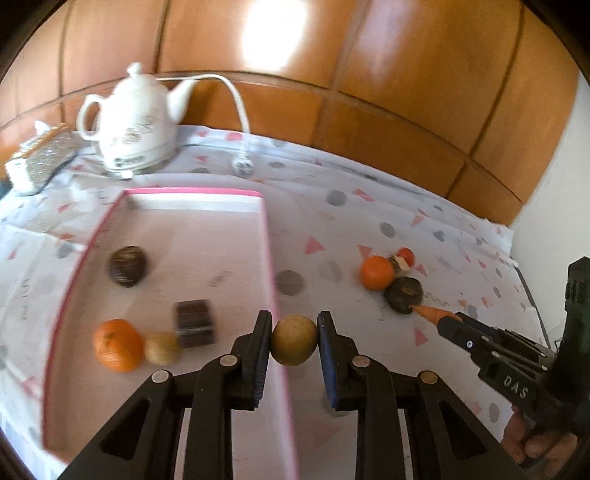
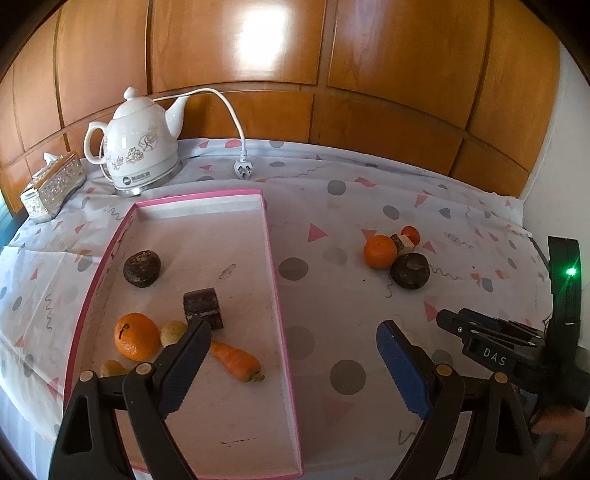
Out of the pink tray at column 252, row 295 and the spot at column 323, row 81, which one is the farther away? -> spot at column 323, row 81
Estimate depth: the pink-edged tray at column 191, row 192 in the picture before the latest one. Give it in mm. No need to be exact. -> 251
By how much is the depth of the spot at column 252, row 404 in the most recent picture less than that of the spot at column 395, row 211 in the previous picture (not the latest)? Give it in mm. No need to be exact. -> 222
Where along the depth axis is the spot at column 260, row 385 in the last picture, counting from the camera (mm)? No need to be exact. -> 150
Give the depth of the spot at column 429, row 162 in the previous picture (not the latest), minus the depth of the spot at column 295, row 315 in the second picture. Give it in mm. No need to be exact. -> 244
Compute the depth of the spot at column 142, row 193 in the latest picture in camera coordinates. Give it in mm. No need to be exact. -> 317
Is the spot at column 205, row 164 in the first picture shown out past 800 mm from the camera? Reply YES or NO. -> NO
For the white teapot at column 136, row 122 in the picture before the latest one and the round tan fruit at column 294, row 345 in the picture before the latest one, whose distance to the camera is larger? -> white teapot
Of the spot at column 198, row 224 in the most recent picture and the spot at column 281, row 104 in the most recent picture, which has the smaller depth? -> spot at column 198, row 224 in the most recent picture
